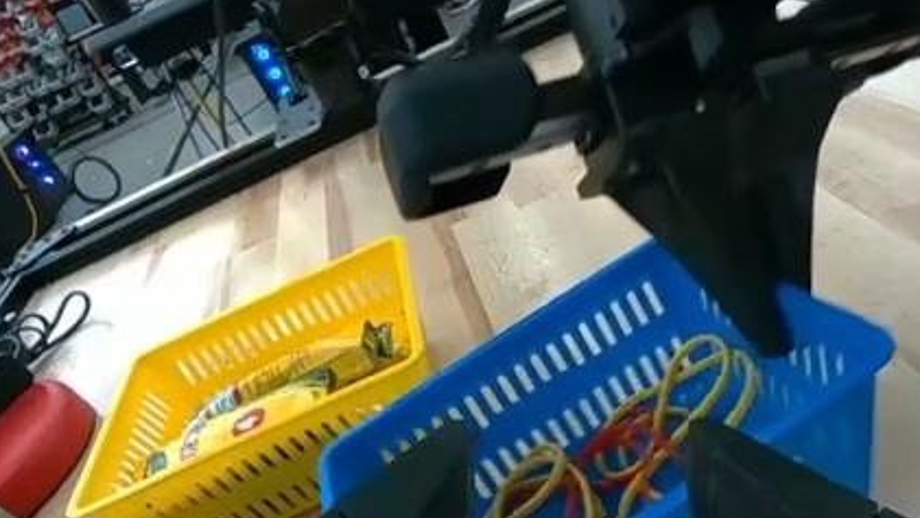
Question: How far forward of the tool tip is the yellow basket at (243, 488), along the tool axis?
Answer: 15.0 cm more.

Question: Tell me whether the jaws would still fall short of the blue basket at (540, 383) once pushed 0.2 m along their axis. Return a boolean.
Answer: false

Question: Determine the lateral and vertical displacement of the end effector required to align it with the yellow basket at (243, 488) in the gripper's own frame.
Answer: You'd move 12.3 cm to the left and 10.6 cm down.

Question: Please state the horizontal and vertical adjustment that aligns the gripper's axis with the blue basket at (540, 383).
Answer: The in-plane displacement from the gripper axis to the blue basket at (540, 383) amounts to 0.3 cm to the left and 5.3 cm down.

